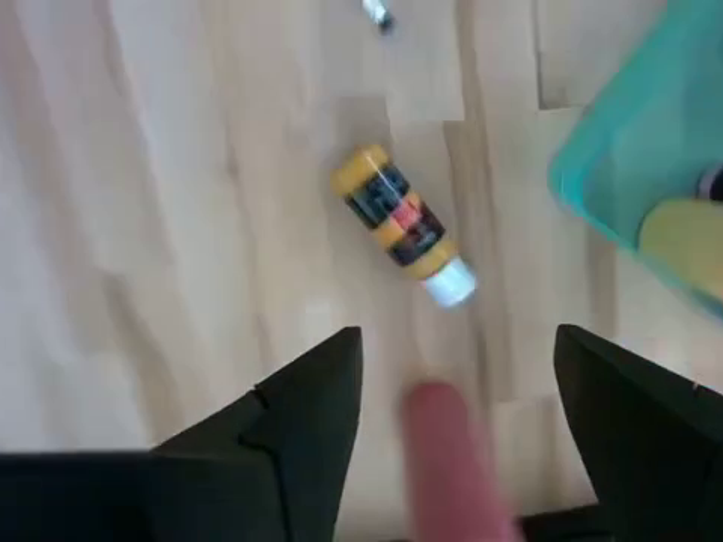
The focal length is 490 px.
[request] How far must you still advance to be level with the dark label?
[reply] Roughly 0.155 m.
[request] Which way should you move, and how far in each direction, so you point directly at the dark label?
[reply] Shift it 0.033 m to the left and 0.001 m up.
